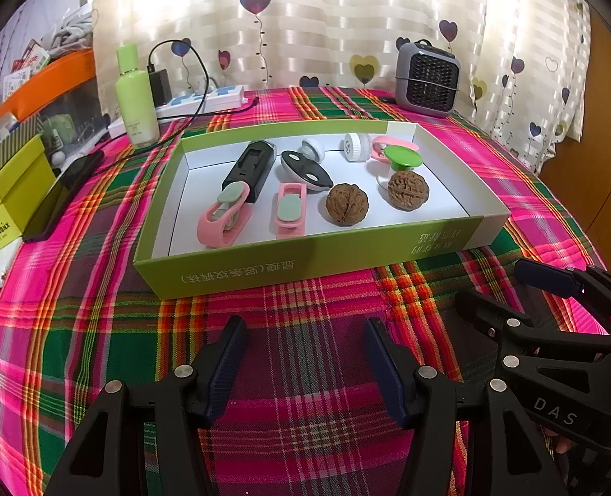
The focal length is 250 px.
nearest pick (the green bottle at pixel (135, 98), the green-topped stand at pixel (402, 159))	The green-topped stand
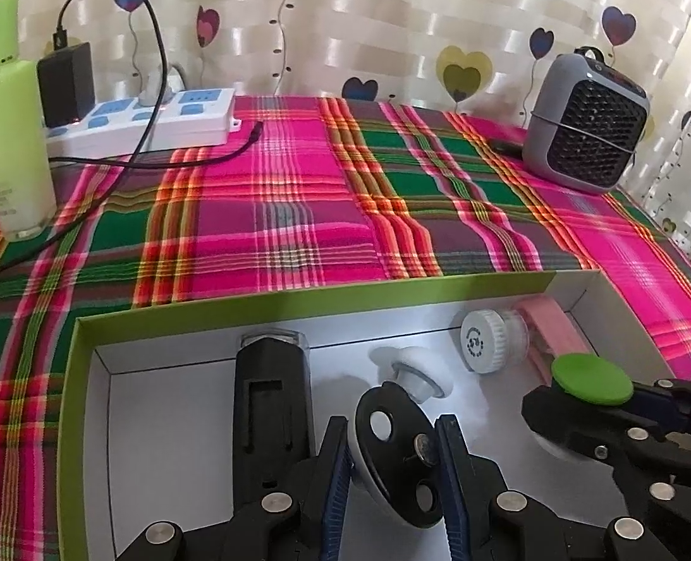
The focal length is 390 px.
nearest pick (the green-lidded jar at pixel (592, 380), the white ribbed-cap jar at pixel (484, 338))	The green-lidded jar
